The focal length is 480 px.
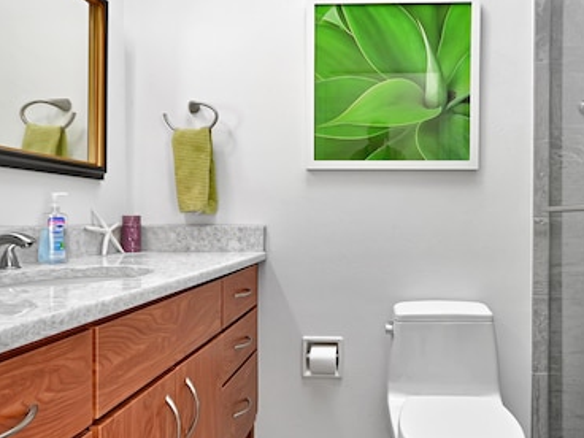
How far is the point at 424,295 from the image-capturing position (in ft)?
5.95

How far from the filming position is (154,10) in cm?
204

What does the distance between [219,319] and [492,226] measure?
3.51ft

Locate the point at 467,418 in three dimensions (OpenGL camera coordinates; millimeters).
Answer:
(523, -592, -1354)

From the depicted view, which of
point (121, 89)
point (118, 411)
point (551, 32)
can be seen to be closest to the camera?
point (118, 411)

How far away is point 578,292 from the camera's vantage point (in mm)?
1512

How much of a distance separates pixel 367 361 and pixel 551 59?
4.51ft

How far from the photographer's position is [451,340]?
163 centimetres

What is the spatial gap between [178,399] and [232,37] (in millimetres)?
1404

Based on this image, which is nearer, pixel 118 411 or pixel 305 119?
pixel 118 411

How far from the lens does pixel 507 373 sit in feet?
5.79

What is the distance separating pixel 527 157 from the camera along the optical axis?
5.73 feet

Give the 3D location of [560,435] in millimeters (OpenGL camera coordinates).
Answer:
(991, -800, -1627)

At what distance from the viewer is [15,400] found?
682 millimetres

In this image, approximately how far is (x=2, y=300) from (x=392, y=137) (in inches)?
53.5

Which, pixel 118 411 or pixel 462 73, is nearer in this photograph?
pixel 118 411

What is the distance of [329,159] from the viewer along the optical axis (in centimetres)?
187

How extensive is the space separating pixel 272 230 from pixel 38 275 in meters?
0.84

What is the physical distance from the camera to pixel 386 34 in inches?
71.5

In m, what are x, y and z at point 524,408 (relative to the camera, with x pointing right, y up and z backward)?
(0.91, -0.75, -1.75)

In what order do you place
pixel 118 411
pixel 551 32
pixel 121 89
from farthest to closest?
pixel 121 89, pixel 551 32, pixel 118 411

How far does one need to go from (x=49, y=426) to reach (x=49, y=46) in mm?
1295

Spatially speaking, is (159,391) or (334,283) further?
(334,283)
